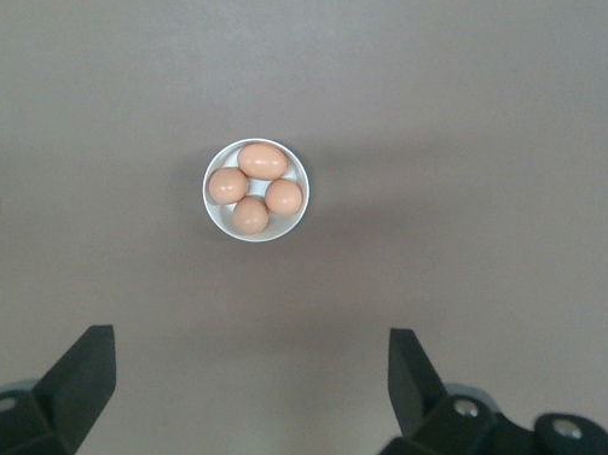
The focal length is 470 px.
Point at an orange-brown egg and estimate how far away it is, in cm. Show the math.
Position in the image: (282, 196)
Endpoints: (266, 191), (301, 203)
Apparent span = √((301 − 266)² + (203 − 191)²) = 37 px
Actual span ≈ 4.3 cm
Distance = focal length × actual span ÷ apparent span = 470 × 4.3 ÷ 37 = 54.6 cm
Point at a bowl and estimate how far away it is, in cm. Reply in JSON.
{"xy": [279, 226], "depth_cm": 54.0}
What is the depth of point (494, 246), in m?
0.581
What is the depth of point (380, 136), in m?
0.558
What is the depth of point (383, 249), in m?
0.582
